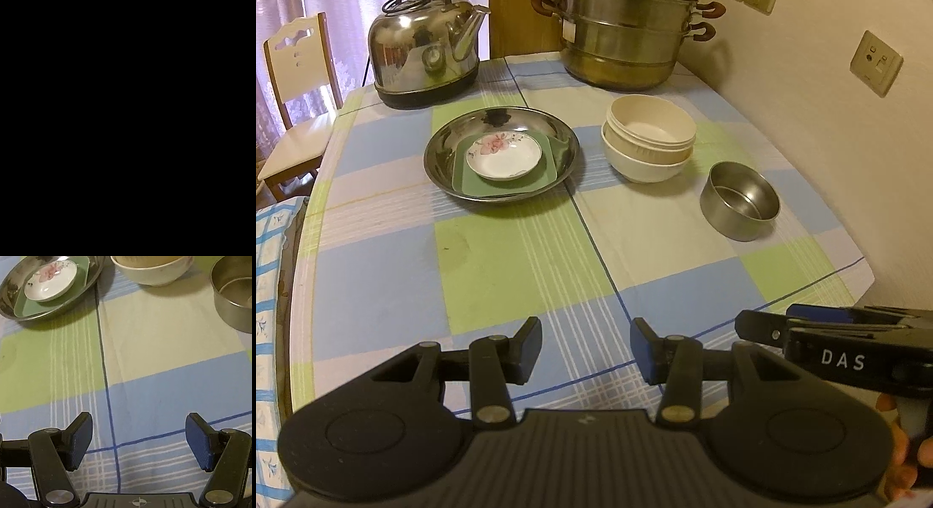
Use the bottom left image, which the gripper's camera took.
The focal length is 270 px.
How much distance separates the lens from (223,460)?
3.01 inches

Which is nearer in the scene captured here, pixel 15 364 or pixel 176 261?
pixel 176 261

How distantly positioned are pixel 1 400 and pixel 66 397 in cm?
10.9

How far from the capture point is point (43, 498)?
6.0cm

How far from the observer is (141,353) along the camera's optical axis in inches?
13.24

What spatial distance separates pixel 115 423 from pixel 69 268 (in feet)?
0.991

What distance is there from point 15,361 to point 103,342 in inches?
5.80

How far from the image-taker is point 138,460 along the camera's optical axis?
0.275 m

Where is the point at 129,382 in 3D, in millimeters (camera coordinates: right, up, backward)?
(4, 0, -322)

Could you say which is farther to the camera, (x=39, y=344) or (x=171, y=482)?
(x=39, y=344)

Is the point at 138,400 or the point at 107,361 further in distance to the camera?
the point at 107,361

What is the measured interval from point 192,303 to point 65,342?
18.7cm

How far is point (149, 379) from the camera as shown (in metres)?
0.316

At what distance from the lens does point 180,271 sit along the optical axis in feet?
1.082

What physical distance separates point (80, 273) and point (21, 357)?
7.14 inches

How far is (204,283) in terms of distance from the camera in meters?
0.361

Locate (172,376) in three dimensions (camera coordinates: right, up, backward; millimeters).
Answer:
(53, 6, -309)

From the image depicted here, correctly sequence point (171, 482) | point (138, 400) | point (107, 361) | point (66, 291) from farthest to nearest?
point (66, 291), point (107, 361), point (138, 400), point (171, 482)

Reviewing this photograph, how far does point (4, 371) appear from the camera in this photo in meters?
0.392

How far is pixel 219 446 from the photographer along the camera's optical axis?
97mm

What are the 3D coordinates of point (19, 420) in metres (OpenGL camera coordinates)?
(-0.142, -0.053, -0.341)

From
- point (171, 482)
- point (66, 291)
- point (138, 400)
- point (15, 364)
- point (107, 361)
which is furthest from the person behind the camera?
point (66, 291)

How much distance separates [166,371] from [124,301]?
13.8 centimetres
